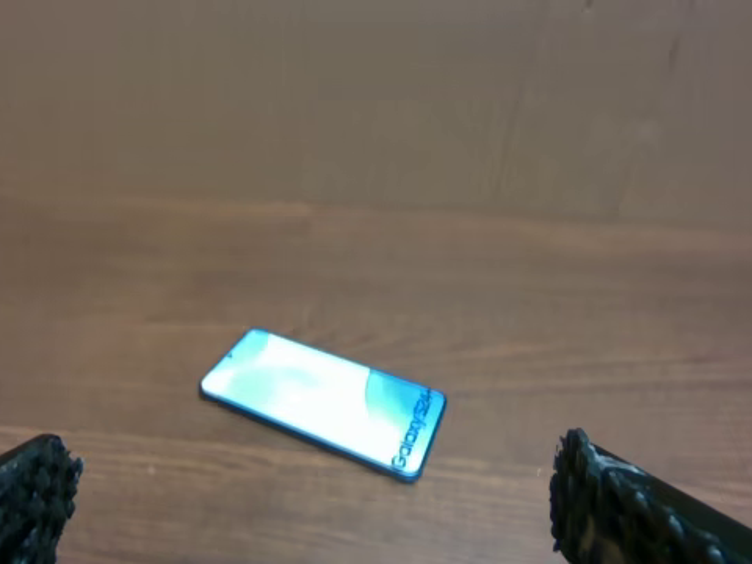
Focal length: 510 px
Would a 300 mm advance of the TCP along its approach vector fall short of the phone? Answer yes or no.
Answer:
No
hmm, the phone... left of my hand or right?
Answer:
Right
